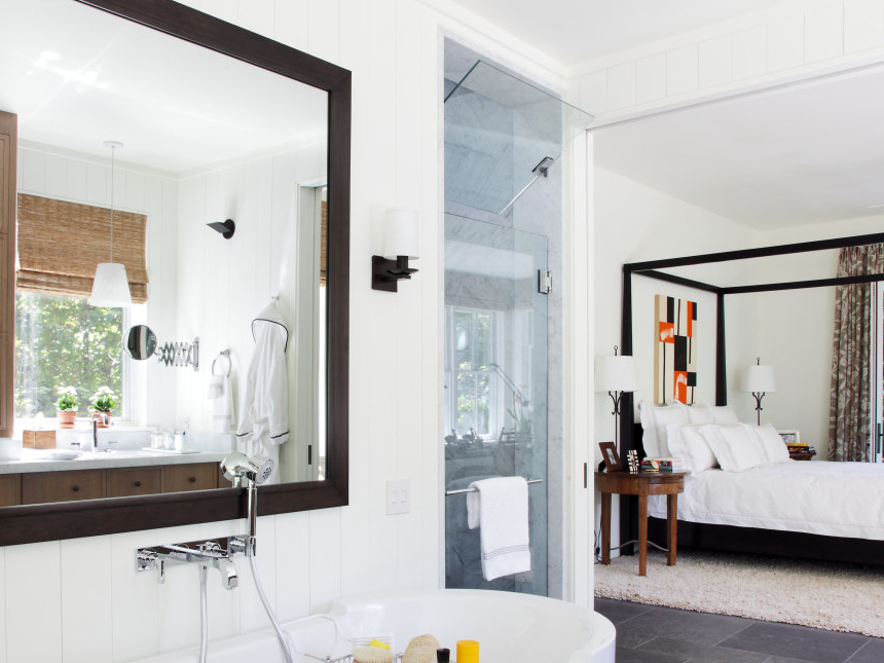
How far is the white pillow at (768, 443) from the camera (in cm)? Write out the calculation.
Endpoints: (744, 424), (789, 459)
True size ≈ 43.7 cm
Apparent size = √((789 − 744)² + (459 − 424)²) = 57 px
Focal length ≈ 830 px
Distance = focal length × true size / apparent size = 830 × 43.7 / 57 = 636.3 cm
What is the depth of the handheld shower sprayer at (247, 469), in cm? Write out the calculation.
Endpoints: (220, 468), (275, 467)
True size ≈ 14.8 cm
Apparent size = √((275 − 220)² + (468 − 467)²) = 55 px
Distance = focal length × true size / apparent size = 830 × 14.8 / 55 = 223.3 cm
